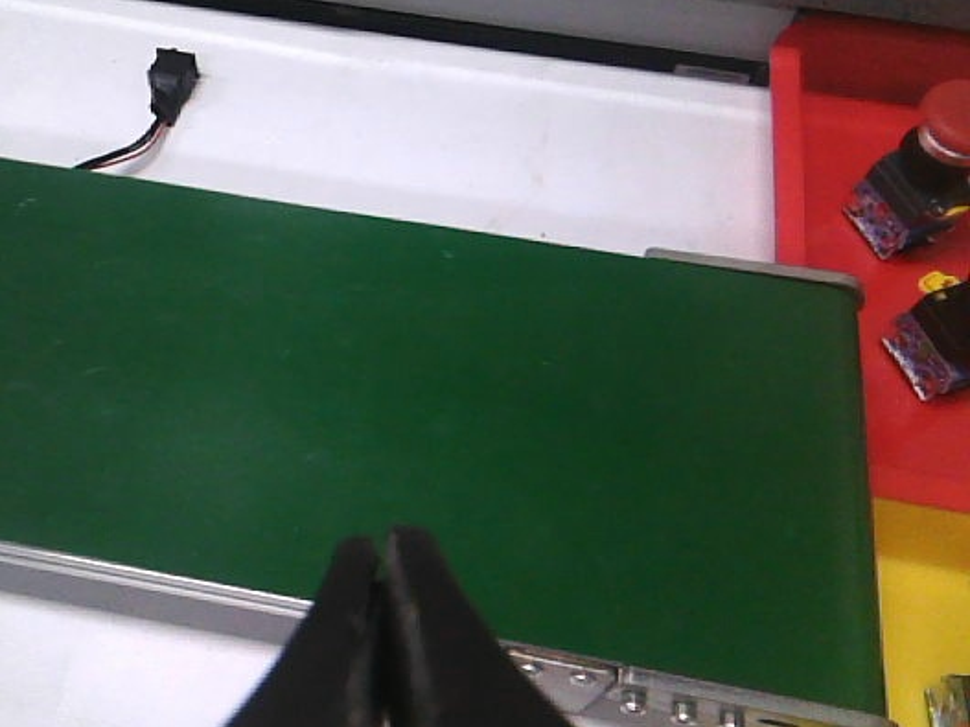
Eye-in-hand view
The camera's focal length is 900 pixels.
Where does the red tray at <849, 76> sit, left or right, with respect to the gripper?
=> right
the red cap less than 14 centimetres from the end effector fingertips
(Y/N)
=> N
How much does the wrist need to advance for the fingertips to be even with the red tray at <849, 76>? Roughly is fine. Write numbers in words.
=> thirty-eight centimetres
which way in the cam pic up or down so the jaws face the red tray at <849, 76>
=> up
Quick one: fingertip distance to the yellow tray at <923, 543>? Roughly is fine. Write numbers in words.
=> thirty centimetres
